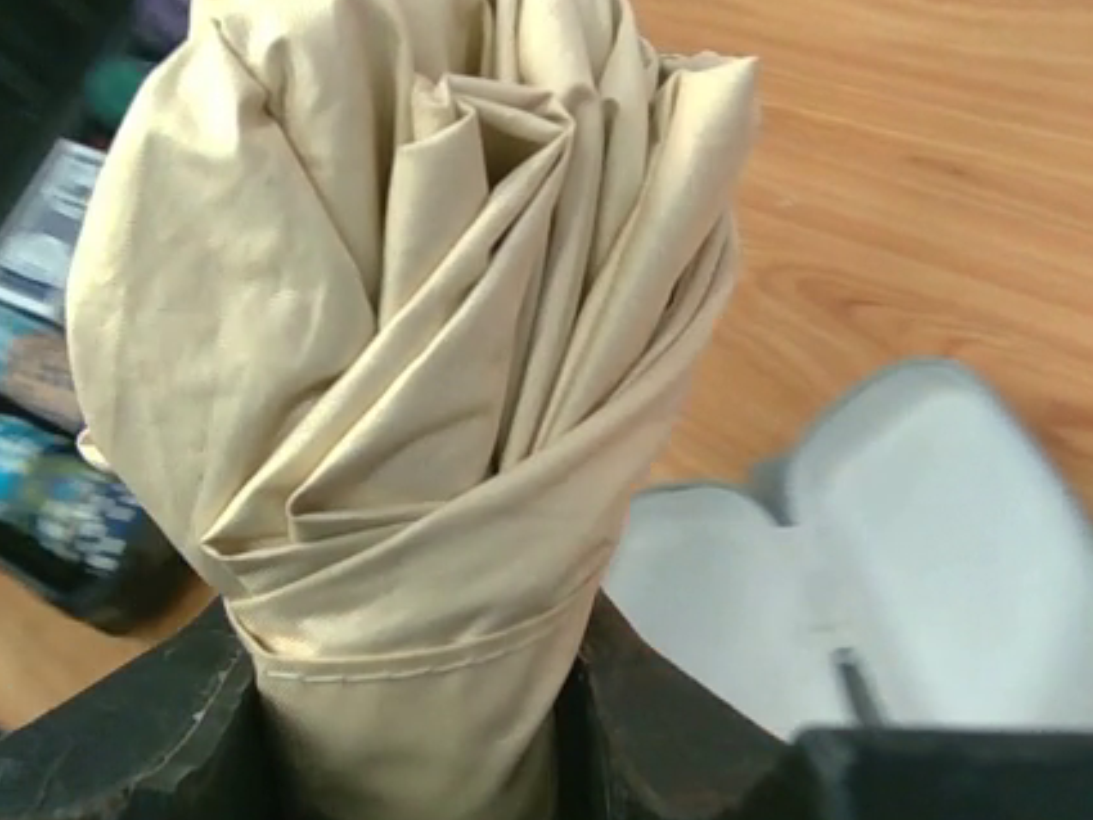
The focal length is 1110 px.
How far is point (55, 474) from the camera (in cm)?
46.8
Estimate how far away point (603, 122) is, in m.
0.096
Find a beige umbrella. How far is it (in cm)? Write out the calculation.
Position in the image: (407, 268)
Edges: (80, 393), (620, 523)
Size in the image = √((620 - 80)² + (523 - 393)²) = 555 px
Actual size ≈ 4.9 cm
Distance = focal length × actual size / size in the image = 1110 × 4.9 / 555 = 9.8 cm
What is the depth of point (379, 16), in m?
0.094
